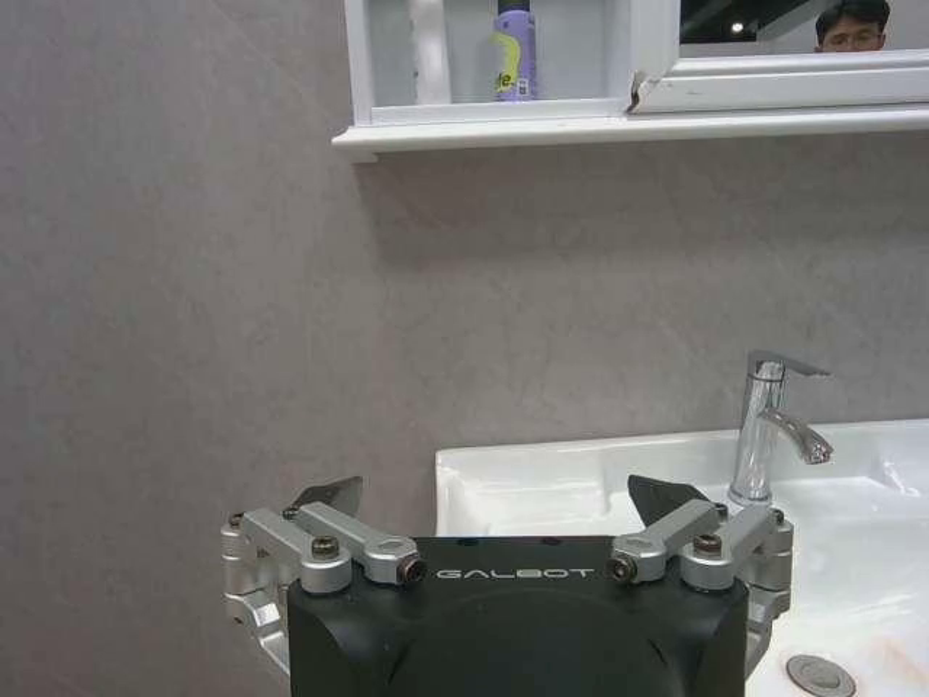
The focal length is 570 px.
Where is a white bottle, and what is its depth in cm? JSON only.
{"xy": [427, 50], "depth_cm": 58.0}
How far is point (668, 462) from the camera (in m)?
0.74
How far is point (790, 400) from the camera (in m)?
0.75
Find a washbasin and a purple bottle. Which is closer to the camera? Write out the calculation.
Washbasin: at (857, 508), depth: about 68.4 cm
Purple bottle: at (514, 37), depth: about 57.8 cm
Depths: 57.8 < 68.4
Answer: purple bottle
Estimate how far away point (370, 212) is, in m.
0.67
